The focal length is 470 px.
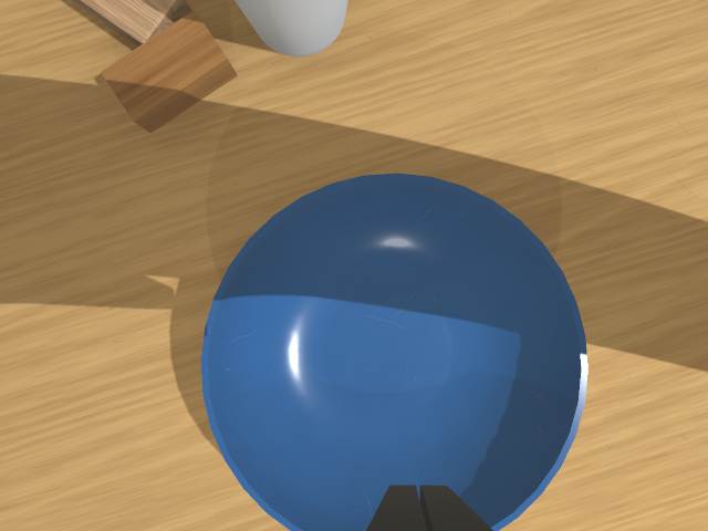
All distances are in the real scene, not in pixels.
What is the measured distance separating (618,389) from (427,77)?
19.7 cm

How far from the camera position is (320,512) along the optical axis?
21.8 centimetres

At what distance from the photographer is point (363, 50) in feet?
0.841

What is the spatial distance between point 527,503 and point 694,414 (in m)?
0.118

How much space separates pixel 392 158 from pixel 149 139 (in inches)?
5.19

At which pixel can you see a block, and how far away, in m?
[169, 73], 0.236 m

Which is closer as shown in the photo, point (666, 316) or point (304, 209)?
point (304, 209)

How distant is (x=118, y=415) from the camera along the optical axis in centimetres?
25.2

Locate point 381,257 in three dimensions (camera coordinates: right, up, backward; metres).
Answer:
(0.014, 0.004, -0.247)

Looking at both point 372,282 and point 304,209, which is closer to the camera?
point 304,209

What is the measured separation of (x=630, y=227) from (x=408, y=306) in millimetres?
127

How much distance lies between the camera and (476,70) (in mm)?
256

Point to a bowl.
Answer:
[393, 354]

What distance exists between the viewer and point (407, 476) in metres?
0.237

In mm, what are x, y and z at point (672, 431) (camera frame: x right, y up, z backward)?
(169, -89, -251)

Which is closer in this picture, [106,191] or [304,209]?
[304,209]

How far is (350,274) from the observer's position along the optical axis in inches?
9.80

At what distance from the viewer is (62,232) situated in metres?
0.255

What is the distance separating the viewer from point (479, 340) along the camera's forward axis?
0.247m
